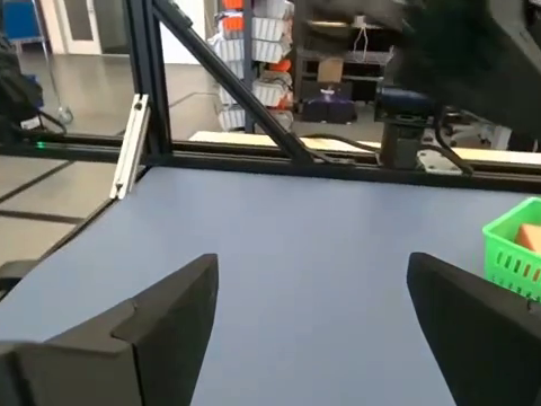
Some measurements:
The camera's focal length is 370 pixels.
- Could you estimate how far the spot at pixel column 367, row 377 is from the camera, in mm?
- ~227mm
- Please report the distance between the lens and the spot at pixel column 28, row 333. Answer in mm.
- ~255mm
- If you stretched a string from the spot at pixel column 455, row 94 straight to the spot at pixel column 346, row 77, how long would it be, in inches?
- ~153.1in
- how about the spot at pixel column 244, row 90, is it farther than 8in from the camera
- yep
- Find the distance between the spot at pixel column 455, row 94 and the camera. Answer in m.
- ~0.150m
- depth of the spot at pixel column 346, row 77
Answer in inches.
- ~148.2in
